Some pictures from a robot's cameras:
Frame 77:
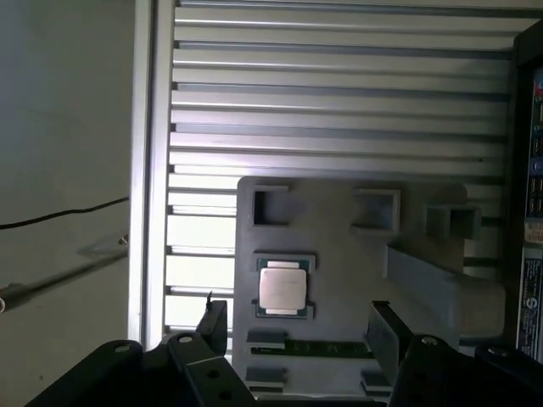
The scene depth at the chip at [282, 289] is 12 inches.
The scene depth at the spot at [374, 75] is 13 inches.
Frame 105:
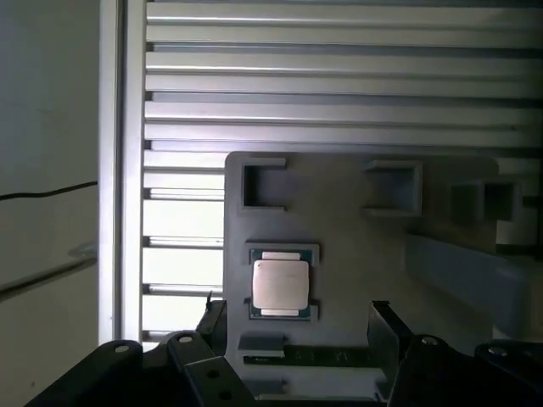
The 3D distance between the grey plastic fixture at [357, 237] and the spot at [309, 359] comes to 4 inches.
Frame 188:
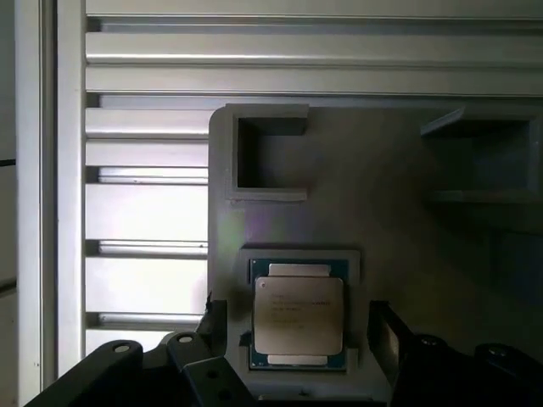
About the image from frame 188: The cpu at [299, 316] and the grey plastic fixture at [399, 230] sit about 3 inches from each other.
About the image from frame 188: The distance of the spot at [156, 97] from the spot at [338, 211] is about 4 inches.
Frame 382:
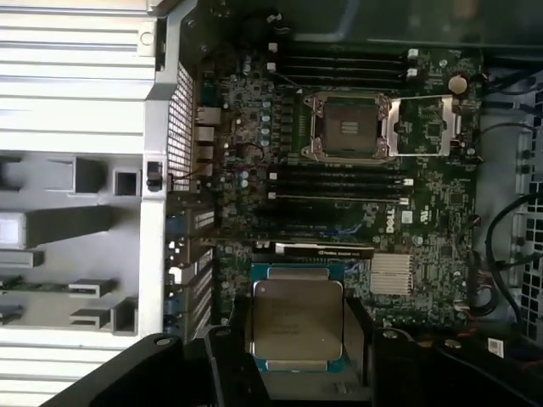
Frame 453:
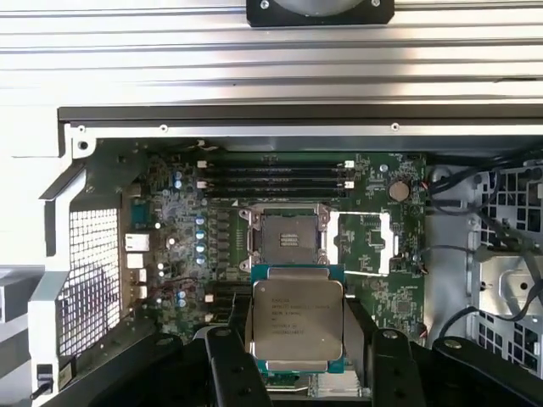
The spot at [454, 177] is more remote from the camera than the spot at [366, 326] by 9 inches.
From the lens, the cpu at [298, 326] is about 6 inches away.
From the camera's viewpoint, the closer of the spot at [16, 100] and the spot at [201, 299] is the spot at [16, 100].
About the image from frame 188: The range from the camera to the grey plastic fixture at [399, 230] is 7 inches.
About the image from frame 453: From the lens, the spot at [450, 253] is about 14 inches away.
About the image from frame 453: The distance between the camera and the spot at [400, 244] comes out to 14 inches.
